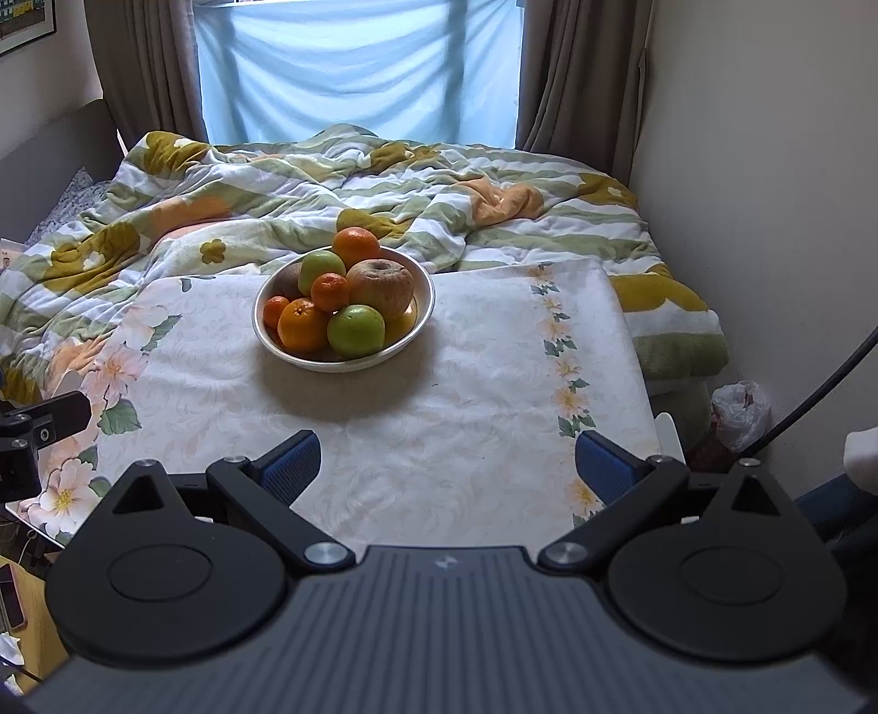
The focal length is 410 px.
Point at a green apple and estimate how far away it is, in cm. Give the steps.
Position in the image: (355, 328)
Opposite edges: (327, 336), (385, 326)
Size in the image = √((385 − 327)² + (336 − 326)²) = 59 px
Physical size ≈ 5.4 cm
Depth = focal length × physical size / size in the image = 410 × 5.4 / 59 = 37.5 cm
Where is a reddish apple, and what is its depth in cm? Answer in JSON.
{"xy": [380, 287], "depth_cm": 39.2}
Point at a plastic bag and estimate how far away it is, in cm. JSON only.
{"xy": [741, 412], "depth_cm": 66.7}
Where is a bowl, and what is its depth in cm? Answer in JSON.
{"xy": [426, 308], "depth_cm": 42.1}
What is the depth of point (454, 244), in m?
0.845
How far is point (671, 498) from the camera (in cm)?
7.2
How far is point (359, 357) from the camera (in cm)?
37.0
